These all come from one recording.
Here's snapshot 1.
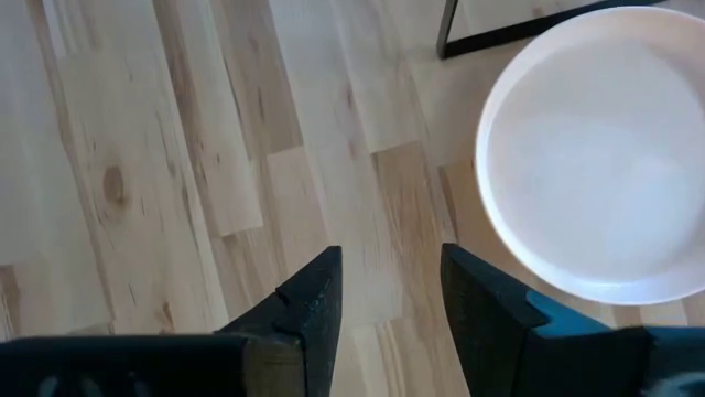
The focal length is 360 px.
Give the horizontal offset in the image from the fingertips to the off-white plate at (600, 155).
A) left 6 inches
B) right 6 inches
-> B
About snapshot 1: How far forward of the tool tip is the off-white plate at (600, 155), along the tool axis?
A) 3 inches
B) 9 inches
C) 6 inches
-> C
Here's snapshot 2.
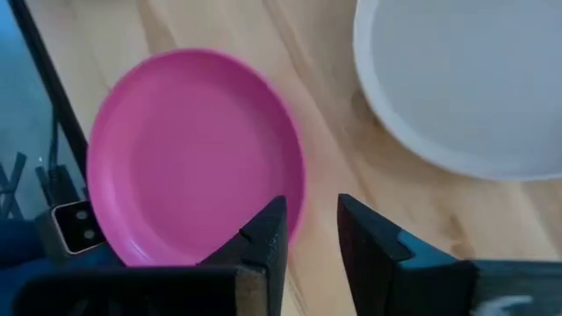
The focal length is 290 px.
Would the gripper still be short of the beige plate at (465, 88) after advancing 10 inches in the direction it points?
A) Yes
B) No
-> B
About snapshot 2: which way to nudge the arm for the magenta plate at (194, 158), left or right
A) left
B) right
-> A
